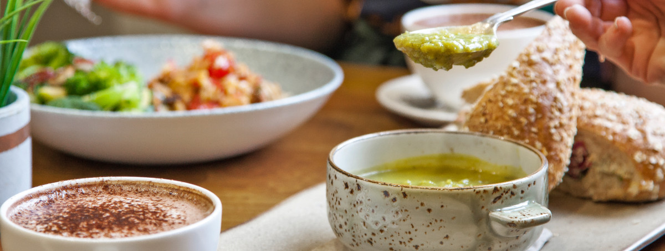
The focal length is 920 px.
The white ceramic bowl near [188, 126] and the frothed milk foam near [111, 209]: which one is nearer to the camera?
frothed milk foam
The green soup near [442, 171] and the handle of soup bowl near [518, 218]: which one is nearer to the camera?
handle of soup bowl
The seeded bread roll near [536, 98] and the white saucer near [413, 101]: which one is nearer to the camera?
seeded bread roll
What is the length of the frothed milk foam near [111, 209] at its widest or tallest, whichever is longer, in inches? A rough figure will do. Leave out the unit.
4
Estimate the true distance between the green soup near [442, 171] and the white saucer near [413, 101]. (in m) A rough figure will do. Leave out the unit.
0.26
